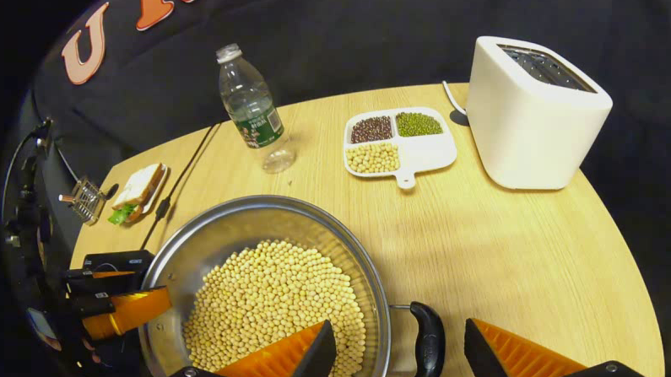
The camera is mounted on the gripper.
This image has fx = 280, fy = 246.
greater camera distance (the spot at pixel (x=316, y=188), the spot at pixel (x=409, y=223)): the spot at pixel (x=316, y=188)
greater camera distance (the spot at pixel (x=411, y=121), the spot at pixel (x=452, y=63)): the spot at pixel (x=452, y=63)
greater camera distance (the spot at pixel (x=339, y=315), the spot at pixel (x=469, y=132)): the spot at pixel (x=469, y=132)
the spot at pixel (x=483, y=319) depth: 20.1 cm
